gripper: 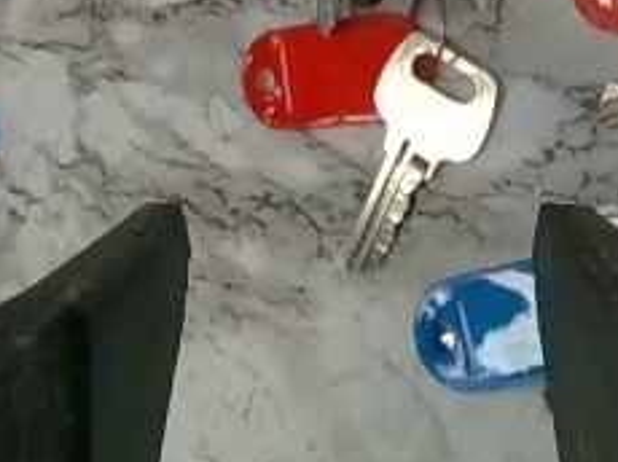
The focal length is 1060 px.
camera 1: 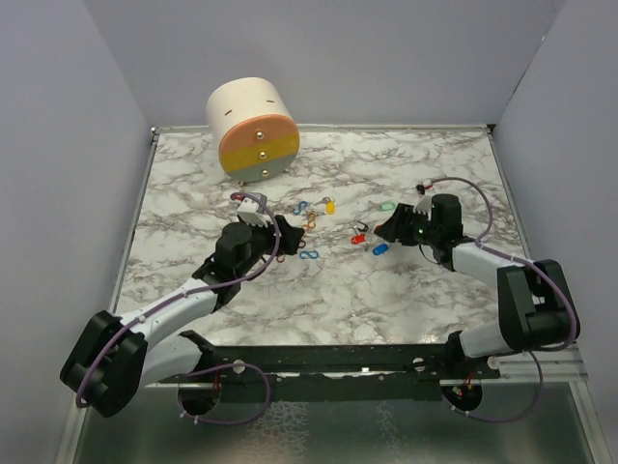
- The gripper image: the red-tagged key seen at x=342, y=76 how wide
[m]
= 0.020
